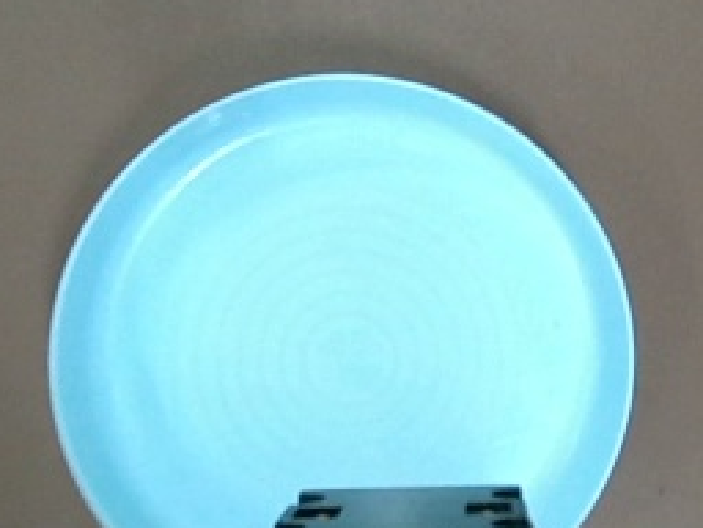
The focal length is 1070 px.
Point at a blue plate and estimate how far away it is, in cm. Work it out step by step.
Pixel: (341, 281)
Edge pixels: (52, 392), (620, 278)
Size in pixels = sqrt((620 - 52)^2 + (392 - 278)^2) = 579 px
Physical size ≈ 18.5 cm
Depth = focal length * physical size / size in pixels = 1070 * 18.5 / 579 = 34.2 cm
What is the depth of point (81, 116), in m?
0.336
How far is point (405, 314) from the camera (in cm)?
35.3
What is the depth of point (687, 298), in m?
0.366
